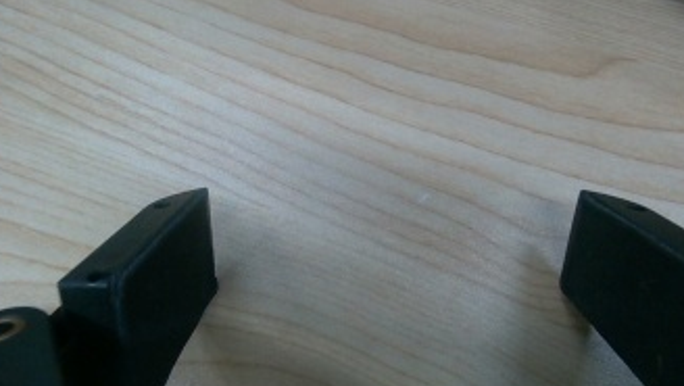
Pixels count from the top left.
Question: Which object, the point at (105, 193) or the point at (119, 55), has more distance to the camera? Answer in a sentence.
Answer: Out of the point at (105, 193) and the point at (119, 55), the one further from the camera is the point at (119, 55).

